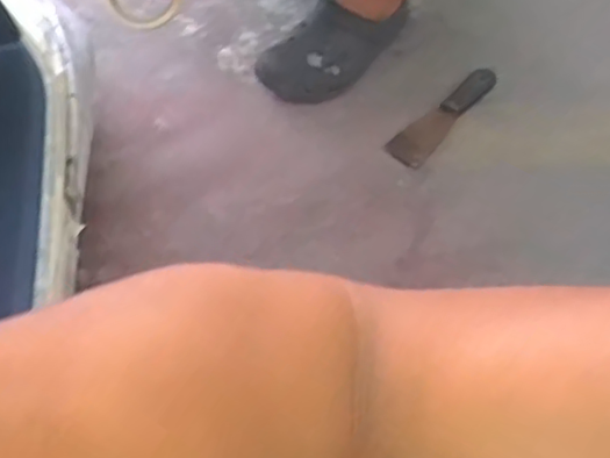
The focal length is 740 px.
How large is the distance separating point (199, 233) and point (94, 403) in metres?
0.69

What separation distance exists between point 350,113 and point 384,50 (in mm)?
128

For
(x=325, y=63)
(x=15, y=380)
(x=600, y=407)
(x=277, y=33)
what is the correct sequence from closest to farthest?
1. (x=15, y=380)
2. (x=600, y=407)
3. (x=325, y=63)
4. (x=277, y=33)

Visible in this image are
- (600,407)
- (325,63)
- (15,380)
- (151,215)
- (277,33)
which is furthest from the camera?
(277,33)

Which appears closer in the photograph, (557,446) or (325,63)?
(557,446)

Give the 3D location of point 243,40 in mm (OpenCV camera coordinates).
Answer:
(-92, -283, 1107)

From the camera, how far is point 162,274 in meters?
0.25

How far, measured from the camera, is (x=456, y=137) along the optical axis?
0.95 meters

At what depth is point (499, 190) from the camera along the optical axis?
2.950 ft

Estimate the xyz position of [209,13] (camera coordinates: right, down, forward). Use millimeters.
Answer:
(-143, -324, 1107)

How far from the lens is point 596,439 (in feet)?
0.72

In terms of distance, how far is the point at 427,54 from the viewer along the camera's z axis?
1.11 meters

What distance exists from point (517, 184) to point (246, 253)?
1.105 ft

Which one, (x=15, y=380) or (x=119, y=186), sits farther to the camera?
(x=119, y=186)

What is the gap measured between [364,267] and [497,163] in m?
0.22

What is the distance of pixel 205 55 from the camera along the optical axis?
1052 mm

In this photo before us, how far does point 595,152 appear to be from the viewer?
38.76 inches

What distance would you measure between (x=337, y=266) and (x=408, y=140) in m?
0.19

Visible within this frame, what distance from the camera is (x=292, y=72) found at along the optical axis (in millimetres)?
973

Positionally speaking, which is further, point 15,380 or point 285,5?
point 285,5

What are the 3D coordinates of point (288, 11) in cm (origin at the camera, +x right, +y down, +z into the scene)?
(-2.4, -32.4, 109.7)

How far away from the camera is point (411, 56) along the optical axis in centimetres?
107.9
